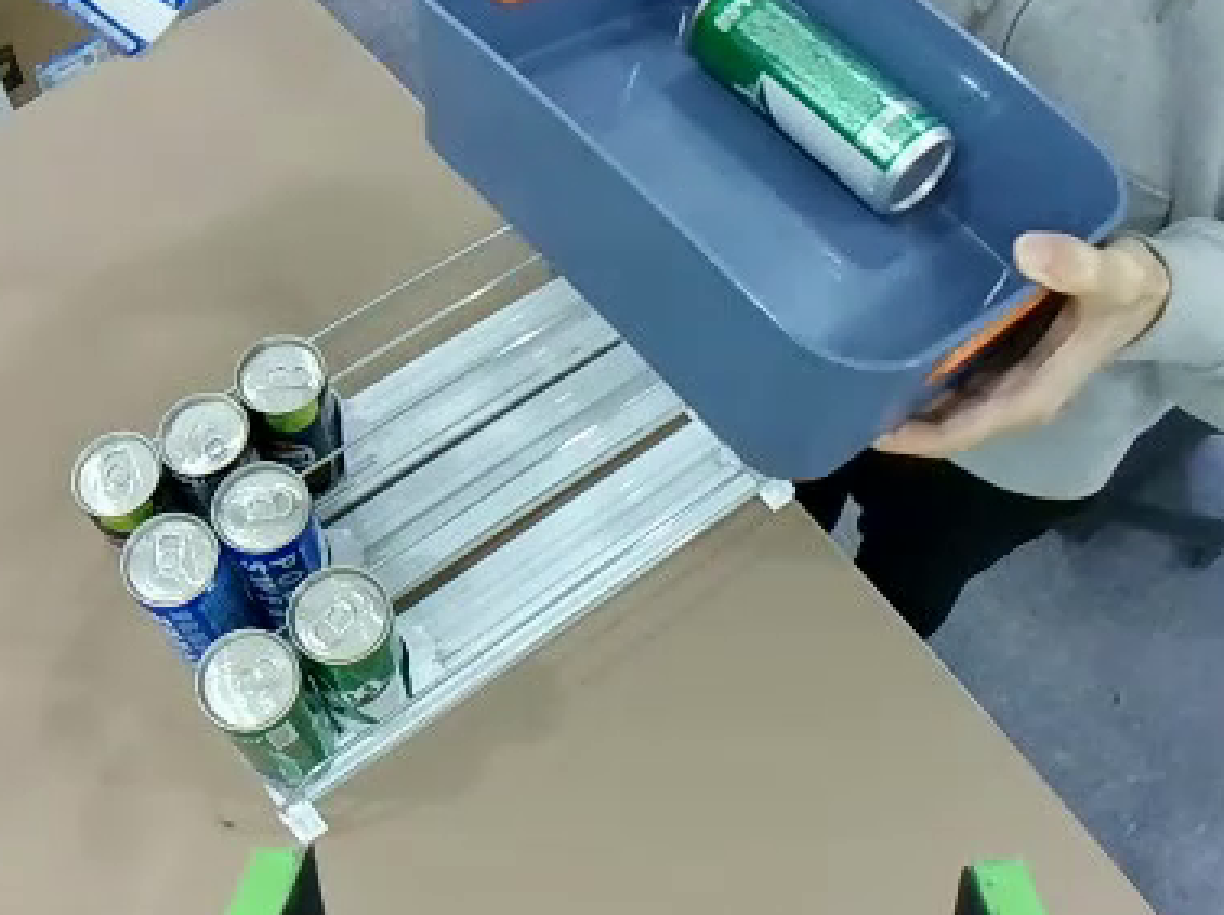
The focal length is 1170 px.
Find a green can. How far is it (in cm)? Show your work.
Position in the image: (248, 676)
Endpoints: (230, 737), (300, 674)
Apparent span = √((300 - 230)² + (737 - 674)²) = 94 px
Actual span ≈ 4.6 cm
Depth = focal length × actual span / apparent span = 1170 × 4.6 / 94 = 57.3 cm
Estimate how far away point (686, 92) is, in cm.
57.3
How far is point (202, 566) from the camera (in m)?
0.560
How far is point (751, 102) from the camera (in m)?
0.537
